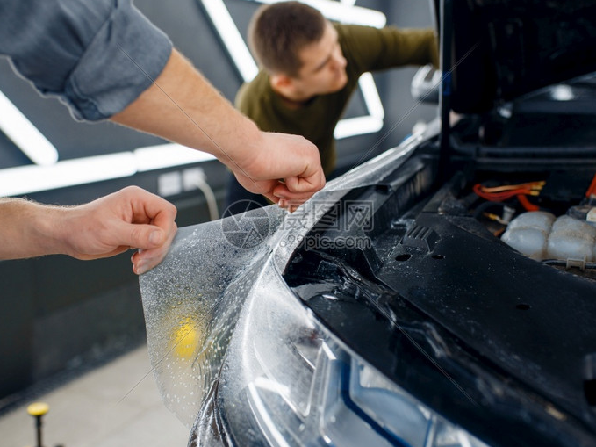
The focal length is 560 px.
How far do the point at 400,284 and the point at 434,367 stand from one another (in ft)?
0.59

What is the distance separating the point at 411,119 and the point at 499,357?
4.68 metres

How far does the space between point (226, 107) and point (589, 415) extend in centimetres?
52

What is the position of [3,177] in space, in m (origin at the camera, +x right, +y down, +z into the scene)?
(-1.09, -0.17, 2.06)

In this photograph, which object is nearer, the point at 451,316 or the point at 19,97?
the point at 451,316

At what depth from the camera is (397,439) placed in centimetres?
60

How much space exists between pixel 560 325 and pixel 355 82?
1.64 m

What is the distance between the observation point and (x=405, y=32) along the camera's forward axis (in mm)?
2198

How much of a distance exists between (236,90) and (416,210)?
2655 mm

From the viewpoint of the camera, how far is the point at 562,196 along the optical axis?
123cm

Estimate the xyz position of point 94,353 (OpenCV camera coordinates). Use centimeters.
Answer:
(-84, 53, 229)

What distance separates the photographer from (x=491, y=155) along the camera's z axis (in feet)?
4.40

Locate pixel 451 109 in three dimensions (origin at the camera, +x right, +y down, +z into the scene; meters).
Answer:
(0.43, -0.32, 1.57)

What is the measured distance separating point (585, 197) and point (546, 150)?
6.7 inches

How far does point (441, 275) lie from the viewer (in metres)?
0.79

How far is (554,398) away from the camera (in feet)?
1.78

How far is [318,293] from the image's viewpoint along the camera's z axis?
736 millimetres

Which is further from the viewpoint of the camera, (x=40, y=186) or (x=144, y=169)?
(x=144, y=169)

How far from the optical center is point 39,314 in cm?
205

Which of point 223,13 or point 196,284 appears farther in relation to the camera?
point 223,13

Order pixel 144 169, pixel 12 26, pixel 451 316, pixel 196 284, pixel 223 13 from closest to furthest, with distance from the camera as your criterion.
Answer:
1. pixel 12 26
2. pixel 451 316
3. pixel 196 284
4. pixel 144 169
5. pixel 223 13

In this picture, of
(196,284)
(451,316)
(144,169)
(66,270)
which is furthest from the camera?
(144,169)

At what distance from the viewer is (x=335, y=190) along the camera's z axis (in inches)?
38.7
